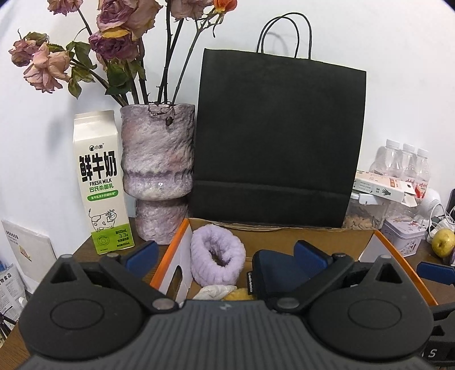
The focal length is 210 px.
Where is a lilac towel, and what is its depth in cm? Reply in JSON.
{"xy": [209, 239], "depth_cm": 28.8}
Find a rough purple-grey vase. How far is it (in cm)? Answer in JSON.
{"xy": [158, 154], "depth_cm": 29.7}
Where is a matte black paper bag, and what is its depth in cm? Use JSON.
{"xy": [280, 123], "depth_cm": 28.6}
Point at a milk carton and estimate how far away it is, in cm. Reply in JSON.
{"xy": [95, 139], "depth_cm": 26.1}
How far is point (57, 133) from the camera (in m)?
0.41
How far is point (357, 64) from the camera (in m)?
0.33
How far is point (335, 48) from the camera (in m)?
0.32
